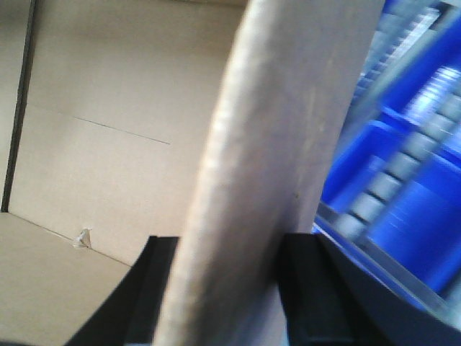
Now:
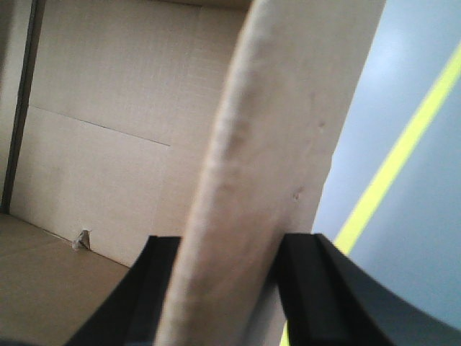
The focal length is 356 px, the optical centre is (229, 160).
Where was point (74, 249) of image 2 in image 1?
[75, 247]
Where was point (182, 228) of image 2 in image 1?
[182, 227]
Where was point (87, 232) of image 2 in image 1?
[88, 230]
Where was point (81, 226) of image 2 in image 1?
[82, 225]
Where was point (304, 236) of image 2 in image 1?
on the gripper
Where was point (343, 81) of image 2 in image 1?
[342, 80]
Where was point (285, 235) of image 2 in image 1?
on the gripper
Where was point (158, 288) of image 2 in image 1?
on the gripper
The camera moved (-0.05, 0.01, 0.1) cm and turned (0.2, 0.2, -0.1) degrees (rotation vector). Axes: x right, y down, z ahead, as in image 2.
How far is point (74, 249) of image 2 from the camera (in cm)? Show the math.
In image 1: (75, 247)
Lens distortion: small
Without the rotation = (75, 247) rotated by (-0.2, -0.2, 0.1) degrees = (73, 248)
Disparity in x = 73 - 74 = -1 px, too small to triangulate
Estimated depth ≈ 37.7 cm
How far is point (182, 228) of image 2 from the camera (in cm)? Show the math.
In image 1: (182, 227)
Lens distortion: small
Without the rotation = (182, 227) rotated by (-0.2, -0.2, 0.1) degrees = (181, 228)
Disparity in x = 181 - 182 = -1 px, too small to triangulate
Estimated depth ≈ 33.9 cm
